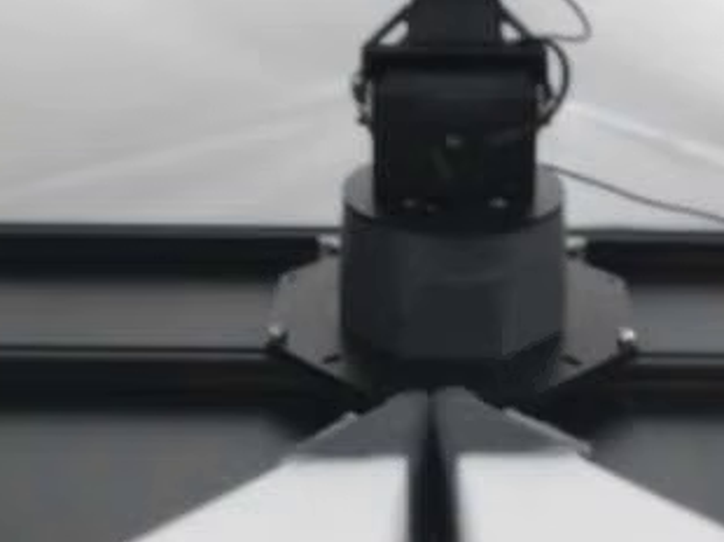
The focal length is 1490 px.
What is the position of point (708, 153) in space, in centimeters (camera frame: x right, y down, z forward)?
(21.7, -7.4, 93.0)

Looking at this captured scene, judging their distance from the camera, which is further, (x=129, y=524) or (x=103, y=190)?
(x=103, y=190)

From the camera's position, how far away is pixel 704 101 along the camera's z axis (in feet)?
3.010

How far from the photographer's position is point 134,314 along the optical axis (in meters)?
0.842

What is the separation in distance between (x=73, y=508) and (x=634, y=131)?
1.458ft

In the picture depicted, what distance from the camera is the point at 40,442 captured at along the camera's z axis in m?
0.712

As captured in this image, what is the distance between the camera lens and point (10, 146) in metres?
0.959

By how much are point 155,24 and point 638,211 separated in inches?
12.70

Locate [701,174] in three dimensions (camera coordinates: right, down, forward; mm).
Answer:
(214, -62, 935)

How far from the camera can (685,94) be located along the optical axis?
91.7cm

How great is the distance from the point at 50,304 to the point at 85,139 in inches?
5.56

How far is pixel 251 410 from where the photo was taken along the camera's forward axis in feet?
2.403

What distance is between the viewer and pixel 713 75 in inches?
35.80

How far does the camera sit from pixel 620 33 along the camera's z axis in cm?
90.7

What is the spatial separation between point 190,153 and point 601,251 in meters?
0.269

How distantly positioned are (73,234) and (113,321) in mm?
92

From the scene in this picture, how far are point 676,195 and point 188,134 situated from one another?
0.311 metres

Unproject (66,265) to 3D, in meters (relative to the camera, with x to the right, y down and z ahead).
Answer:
(-0.176, -0.003, 0.904)

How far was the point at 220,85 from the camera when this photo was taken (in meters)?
0.939
